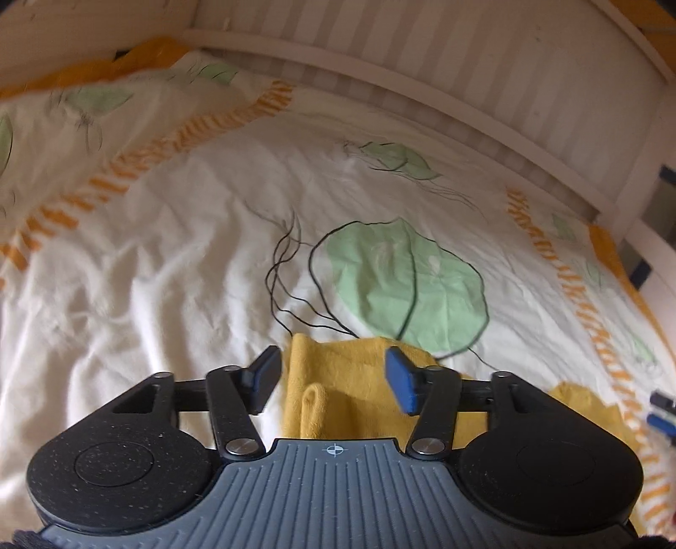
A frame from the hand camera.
Pixel x=133, y=94 appears at a camera distance of 426 mm.
The bed cover near x=169, y=275 appears at a camera distance of 242 mm.
Measured in 3D, the distance from pixel x=305, y=118 to the bed cover near x=169, y=275 is 739 mm.
Given pixel x=305, y=118 and the yellow garment near x=351, y=380, the farther one from the lens is pixel x=305, y=118.
